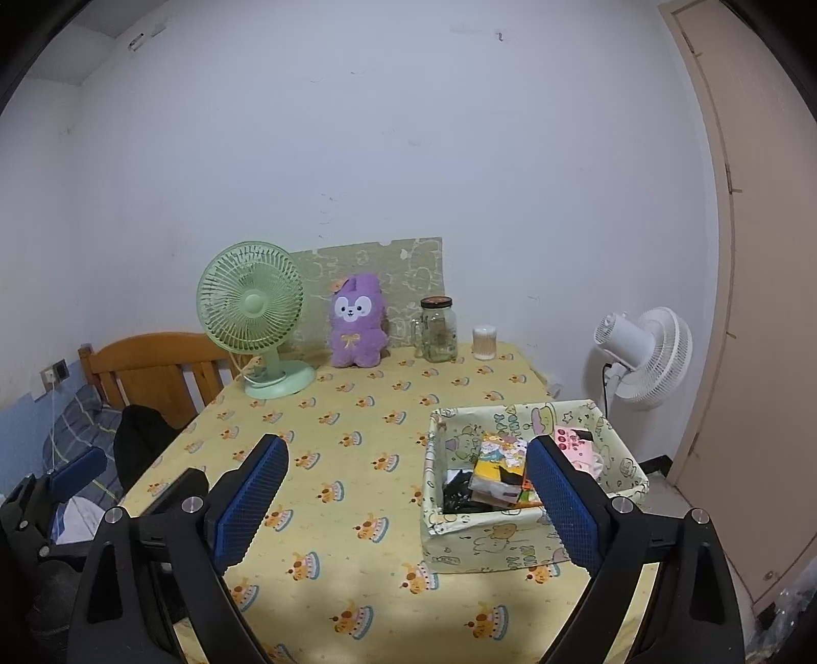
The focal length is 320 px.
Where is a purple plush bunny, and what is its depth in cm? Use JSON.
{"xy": [358, 322], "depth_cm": 71.3}
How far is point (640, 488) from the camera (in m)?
0.19
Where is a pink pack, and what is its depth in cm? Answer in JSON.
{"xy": [577, 445], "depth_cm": 26.3}
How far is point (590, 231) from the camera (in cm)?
72.0
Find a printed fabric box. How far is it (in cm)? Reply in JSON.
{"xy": [480, 537], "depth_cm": 20.9}
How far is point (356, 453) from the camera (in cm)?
43.8
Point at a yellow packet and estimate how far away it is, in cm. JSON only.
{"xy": [498, 463], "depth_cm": 27.2}
